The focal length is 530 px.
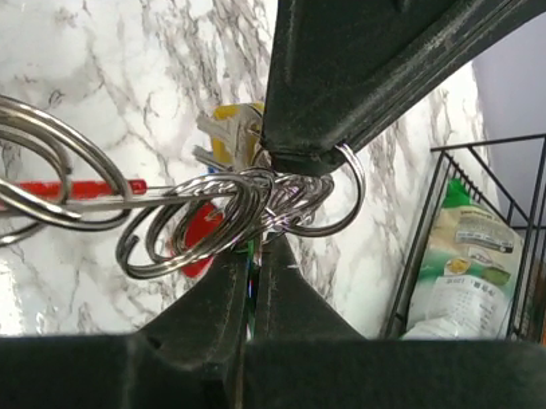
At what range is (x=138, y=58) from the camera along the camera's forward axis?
16.24 inches

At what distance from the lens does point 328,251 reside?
1.726 ft

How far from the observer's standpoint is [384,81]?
0.095 meters

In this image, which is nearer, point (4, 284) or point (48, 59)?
point (4, 284)

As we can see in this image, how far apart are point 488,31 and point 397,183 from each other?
1.656 ft

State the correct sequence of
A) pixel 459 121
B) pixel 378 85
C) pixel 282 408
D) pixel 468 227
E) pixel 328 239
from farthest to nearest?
pixel 459 121 > pixel 468 227 > pixel 328 239 > pixel 378 85 > pixel 282 408

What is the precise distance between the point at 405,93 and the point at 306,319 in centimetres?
4.8

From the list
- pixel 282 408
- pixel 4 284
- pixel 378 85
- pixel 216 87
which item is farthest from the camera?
pixel 216 87

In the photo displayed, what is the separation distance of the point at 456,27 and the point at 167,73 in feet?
1.186

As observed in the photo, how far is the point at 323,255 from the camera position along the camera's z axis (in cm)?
52.3

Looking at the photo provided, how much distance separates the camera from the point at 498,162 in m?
0.741

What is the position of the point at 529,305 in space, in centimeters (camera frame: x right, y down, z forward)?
(24.2, 9.5, 49.5)

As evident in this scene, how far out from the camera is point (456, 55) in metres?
0.105

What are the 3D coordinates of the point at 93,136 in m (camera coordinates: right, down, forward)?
(-0.132, -0.050, 0.387)

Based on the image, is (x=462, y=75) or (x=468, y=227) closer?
(x=468, y=227)

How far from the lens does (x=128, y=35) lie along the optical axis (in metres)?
0.408

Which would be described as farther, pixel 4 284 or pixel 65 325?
pixel 65 325

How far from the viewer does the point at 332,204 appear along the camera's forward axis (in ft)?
1.750

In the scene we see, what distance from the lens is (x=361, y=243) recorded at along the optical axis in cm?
55.8

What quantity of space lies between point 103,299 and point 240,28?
10.43 inches

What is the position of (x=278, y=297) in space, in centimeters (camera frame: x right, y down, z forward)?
(0.1, 1.7, 9.8)

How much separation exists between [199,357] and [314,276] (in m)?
0.450

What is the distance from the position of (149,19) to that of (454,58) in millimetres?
364
